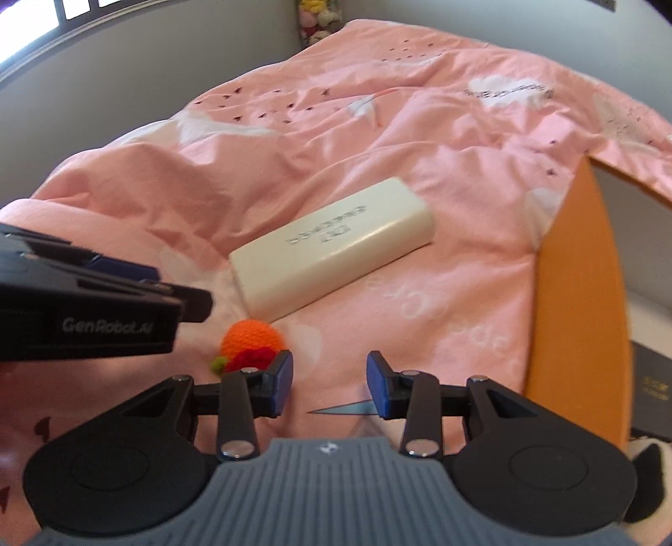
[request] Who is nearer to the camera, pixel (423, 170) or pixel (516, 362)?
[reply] Pixel (516, 362).
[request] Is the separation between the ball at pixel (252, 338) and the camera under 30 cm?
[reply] Yes.
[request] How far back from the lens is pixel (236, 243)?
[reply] 25.7 cm.
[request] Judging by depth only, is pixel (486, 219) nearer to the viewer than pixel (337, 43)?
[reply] Yes.
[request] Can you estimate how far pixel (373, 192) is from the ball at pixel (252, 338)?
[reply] 15.0 cm.
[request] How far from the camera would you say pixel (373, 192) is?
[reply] 24.9 cm.
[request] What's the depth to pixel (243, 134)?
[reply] 27.9 cm.
